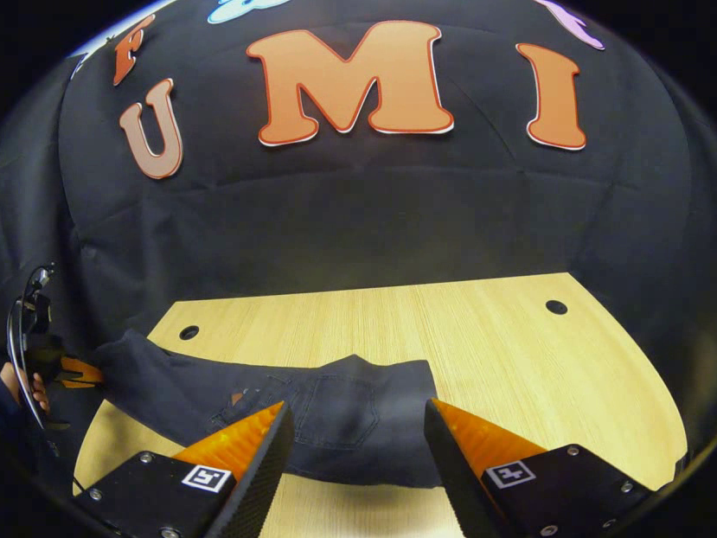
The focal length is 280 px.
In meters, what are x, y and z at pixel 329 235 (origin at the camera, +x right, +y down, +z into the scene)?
(-0.063, -0.083, 0.596)

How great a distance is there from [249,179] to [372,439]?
0.568 meters

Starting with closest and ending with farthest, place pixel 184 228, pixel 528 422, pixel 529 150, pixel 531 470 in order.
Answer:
1. pixel 531 470
2. pixel 528 422
3. pixel 529 150
4. pixel 184 228

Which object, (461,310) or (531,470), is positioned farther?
(461,310)

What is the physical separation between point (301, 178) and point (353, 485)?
1.912 ft

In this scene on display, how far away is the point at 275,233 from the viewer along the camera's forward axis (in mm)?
593

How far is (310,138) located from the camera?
0.469m

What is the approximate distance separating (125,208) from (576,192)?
1144mm

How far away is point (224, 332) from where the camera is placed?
52.2 centimetres

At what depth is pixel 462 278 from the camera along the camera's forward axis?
65.8cm

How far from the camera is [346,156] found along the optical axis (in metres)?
0.491

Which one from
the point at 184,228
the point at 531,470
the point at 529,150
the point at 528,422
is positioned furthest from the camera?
the point at 184,228

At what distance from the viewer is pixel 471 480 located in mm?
67

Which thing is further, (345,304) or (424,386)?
(345,304)

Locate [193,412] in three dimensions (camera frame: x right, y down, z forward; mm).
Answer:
(-255, 244, 316)

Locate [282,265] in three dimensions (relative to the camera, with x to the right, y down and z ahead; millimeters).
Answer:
(-181, -10, 641)

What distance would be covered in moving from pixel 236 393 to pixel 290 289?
0.361 metres

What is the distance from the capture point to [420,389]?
0.362 meters

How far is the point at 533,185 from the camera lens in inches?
19.56

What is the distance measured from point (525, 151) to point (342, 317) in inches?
21.73

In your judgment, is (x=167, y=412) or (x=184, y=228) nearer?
(x=167, y=412)

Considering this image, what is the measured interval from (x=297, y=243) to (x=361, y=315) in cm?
23.0

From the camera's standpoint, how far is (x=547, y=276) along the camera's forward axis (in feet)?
2.140
